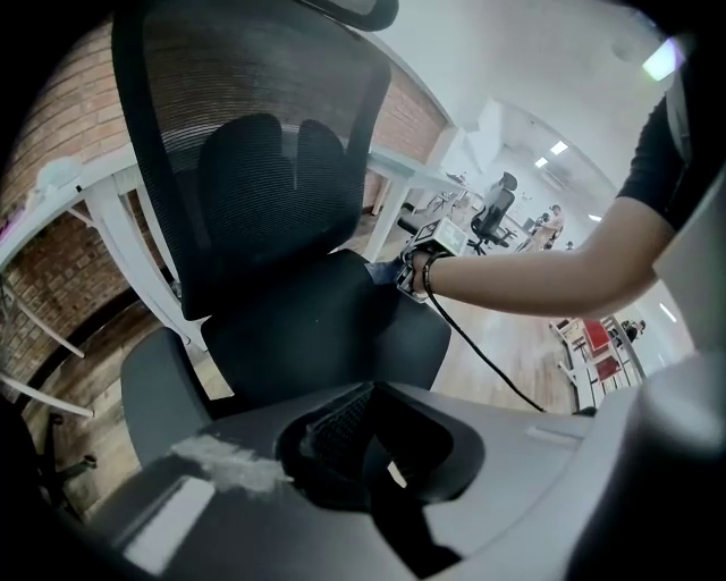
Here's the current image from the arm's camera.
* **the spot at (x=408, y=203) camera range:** 246 cm
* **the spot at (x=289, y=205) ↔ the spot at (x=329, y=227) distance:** 13 cm
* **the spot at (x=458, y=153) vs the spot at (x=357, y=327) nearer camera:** the spot at (x=357, y=327)
